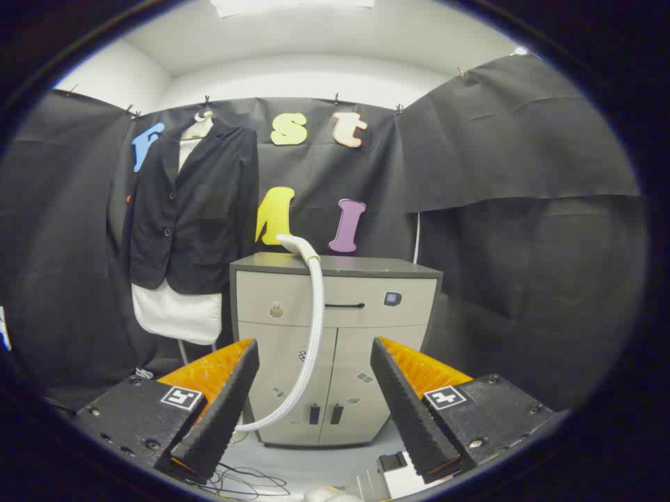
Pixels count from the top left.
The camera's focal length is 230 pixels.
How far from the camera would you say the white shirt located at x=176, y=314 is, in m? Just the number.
0.536

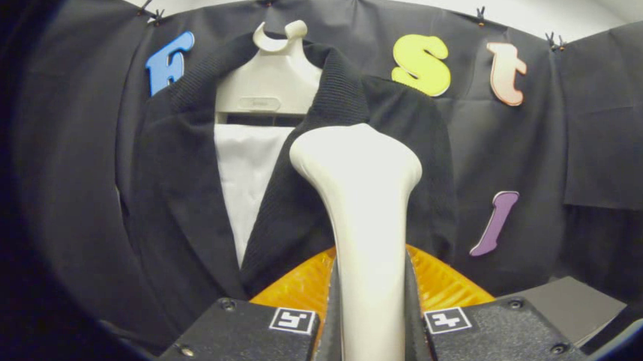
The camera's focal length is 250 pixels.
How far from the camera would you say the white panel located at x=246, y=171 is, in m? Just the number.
0.241

